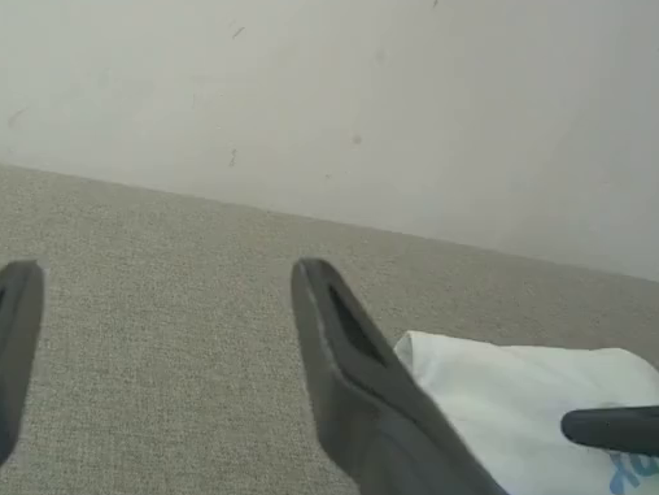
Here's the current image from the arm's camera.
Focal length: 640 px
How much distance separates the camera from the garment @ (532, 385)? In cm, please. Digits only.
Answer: 30.7
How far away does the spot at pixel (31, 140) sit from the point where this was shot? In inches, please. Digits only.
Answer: 23.3
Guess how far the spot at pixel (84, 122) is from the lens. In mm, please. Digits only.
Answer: 596
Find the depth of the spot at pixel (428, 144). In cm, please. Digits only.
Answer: 70.6
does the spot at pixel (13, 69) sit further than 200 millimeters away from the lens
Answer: yep
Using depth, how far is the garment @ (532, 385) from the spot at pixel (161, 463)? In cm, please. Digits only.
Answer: 16.2
